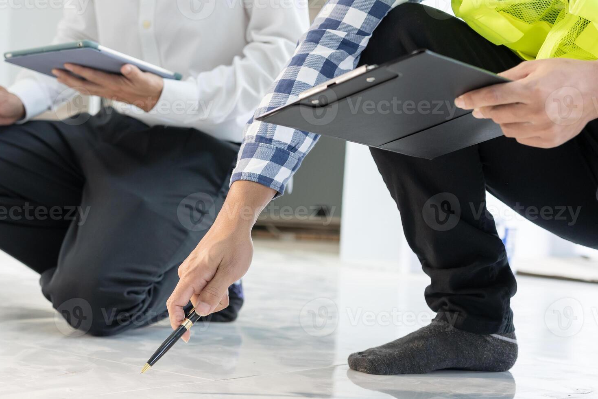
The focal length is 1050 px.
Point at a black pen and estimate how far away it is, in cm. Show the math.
Pixel: (172, 338)
Edges: (142, 372), (195, 308)
Size in the image = √((195 − 142)² + (372 − 308)²) = 83 px
True size ≈ 11.0 cm
Depth = focal length × true size ÷ size in the image = 1050 × 11.0 ÷ 83 = 139.2 cm
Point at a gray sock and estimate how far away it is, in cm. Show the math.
Pixel: (438, 352)
Edges: (348, 358), (516, 347)
Size in the image = √((516 − 348)² + (358 − 347)²) = 168 px
True size ≈ 26.7 cm
Depth = focal length × true size ÷ size in the image = 1050 × 26.7 ÷ 168 = 166.9 cm
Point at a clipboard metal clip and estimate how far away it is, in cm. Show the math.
Pixel: (335, 81)
Edges: (297, 98), (376, 64)
Size in the image = √((376 − 297)² + (98 − 64)²) = 86 px
True size ≈ 10.0 cm
Depth = focal length × true size ÷ size in the image = 1050 × 10.0 ÷ 86 = 122.1 cm
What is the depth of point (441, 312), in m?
1.705
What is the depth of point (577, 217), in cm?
164.4
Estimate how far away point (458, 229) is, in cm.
165.4
